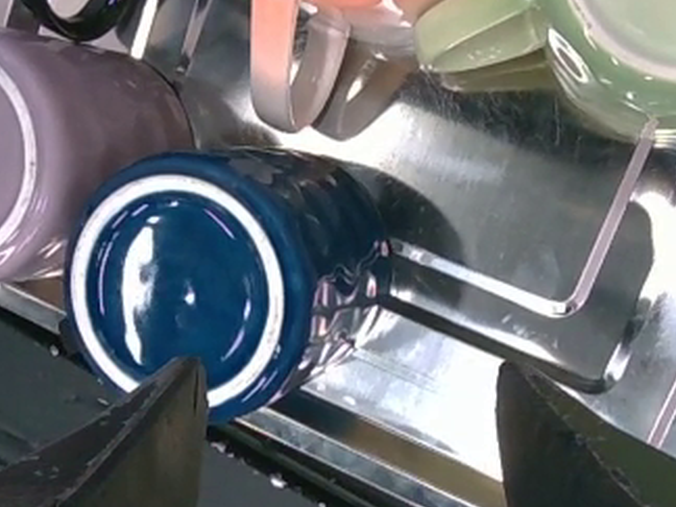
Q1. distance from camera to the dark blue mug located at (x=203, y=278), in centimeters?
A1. Approximately 23.7 centimeters.

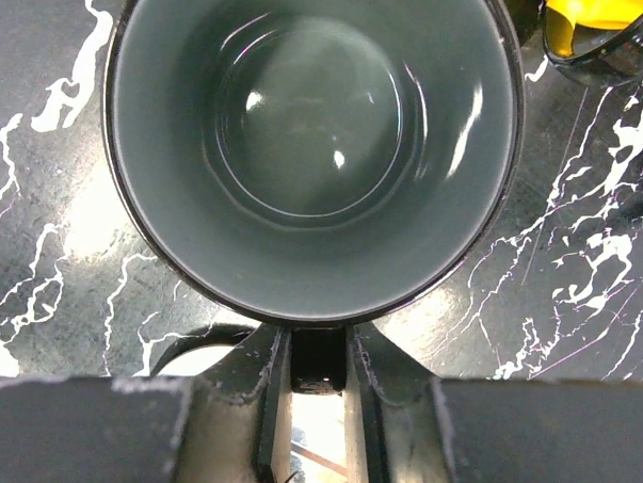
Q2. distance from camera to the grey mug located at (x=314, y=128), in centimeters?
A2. Approximately 14.0 centimeters.

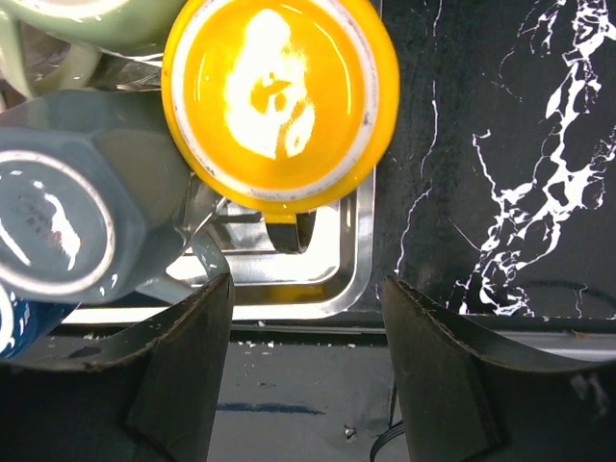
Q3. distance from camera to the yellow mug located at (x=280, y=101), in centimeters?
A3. Approximately 12.3 centimeters.

